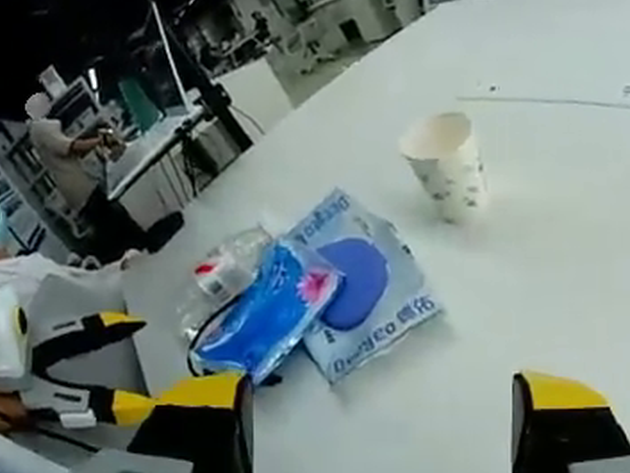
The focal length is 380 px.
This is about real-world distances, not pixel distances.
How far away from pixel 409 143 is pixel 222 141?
193.3cm

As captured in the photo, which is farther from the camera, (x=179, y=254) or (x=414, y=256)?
(x=179, y=254)

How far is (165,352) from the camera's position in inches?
17.36

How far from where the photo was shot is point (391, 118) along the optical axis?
0.55 m

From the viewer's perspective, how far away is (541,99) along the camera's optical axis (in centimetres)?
38.0

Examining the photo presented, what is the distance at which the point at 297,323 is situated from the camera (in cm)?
31.7

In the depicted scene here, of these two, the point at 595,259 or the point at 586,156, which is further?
the point at 586,156

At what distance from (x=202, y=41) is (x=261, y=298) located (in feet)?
18.75

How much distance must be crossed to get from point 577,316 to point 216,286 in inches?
13.63

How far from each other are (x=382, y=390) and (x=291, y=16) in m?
5.69

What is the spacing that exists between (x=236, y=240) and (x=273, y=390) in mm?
182

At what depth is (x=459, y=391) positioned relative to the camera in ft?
0.72

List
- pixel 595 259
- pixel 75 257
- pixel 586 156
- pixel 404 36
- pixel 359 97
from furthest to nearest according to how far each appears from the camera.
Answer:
1. pixel 75 257
2. pixel 404 36
3. pixel 359 97
4. pixel 586 156
5. pixel 595 259

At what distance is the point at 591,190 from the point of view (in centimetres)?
25.6

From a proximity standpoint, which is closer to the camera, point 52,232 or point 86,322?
point 86,322

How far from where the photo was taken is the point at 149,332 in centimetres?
49.9

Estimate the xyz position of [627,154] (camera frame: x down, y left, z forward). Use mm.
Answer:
(-72, -285, 252)

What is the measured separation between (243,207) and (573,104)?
1.653ft

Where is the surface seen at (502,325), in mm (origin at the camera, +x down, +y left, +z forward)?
(65, -128, 233)

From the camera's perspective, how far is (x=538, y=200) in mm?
286

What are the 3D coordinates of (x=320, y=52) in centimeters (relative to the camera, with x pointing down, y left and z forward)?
(-246.4, -1.3, 464.9)

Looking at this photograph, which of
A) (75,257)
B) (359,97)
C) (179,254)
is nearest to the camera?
(179,254)

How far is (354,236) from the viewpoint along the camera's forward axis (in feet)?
1.23
